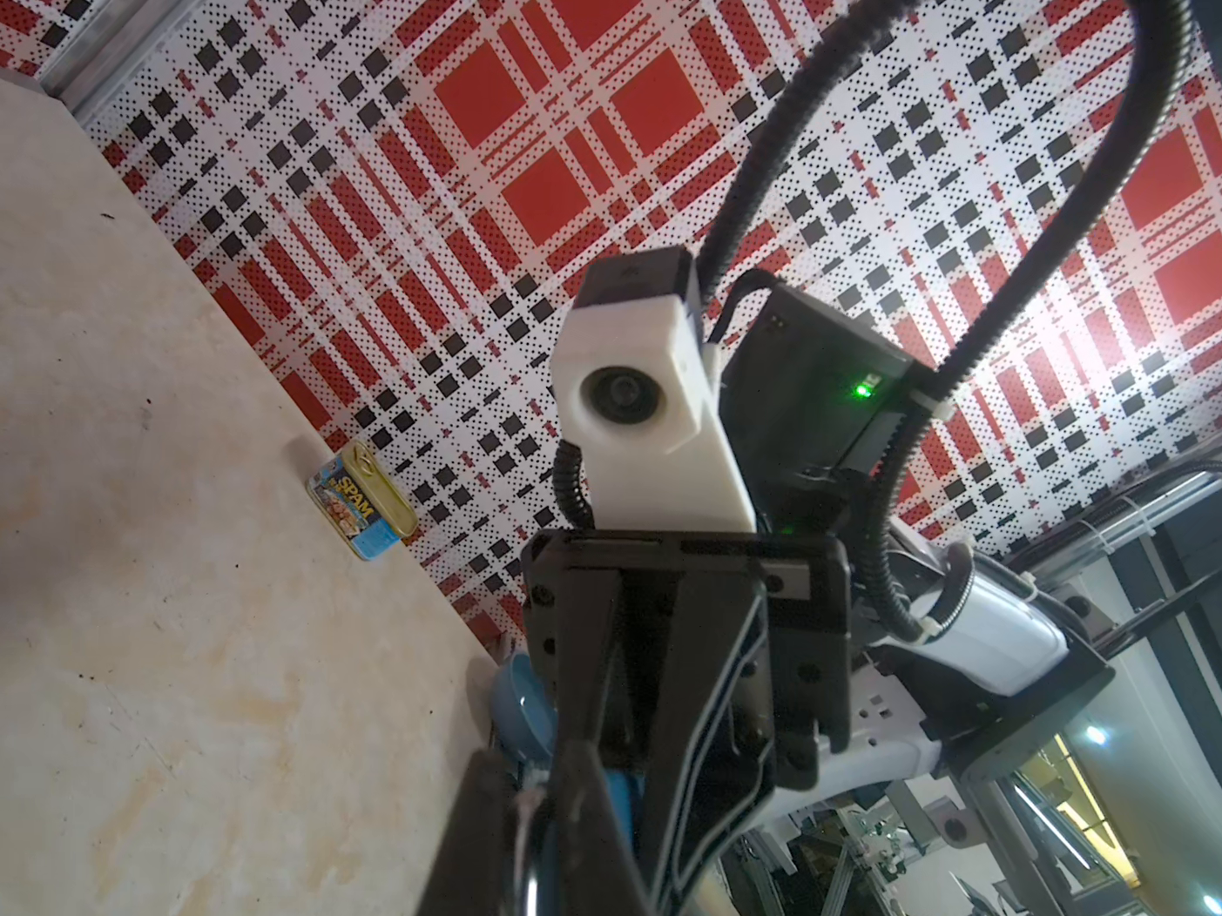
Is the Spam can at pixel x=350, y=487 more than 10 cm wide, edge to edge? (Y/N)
N
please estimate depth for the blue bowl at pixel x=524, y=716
57.2 cm
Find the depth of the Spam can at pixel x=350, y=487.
54.3 cm
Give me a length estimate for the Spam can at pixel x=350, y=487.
9.4 cm
